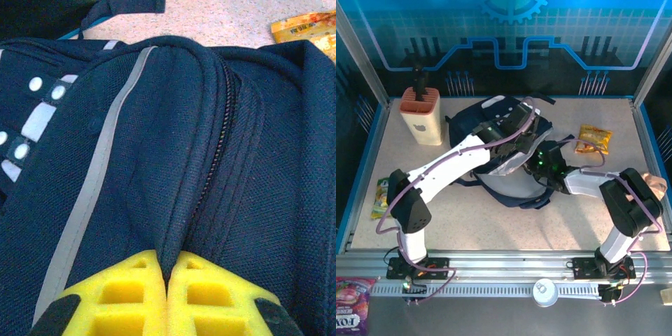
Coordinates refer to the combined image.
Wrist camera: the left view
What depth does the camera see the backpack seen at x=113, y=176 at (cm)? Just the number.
10.9
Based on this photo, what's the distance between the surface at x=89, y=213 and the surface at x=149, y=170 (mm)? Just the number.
35
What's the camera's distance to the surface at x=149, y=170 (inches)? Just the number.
3.7
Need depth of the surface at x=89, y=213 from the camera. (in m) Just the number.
0.109
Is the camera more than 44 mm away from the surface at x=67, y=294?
Yep.
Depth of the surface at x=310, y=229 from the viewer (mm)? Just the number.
82
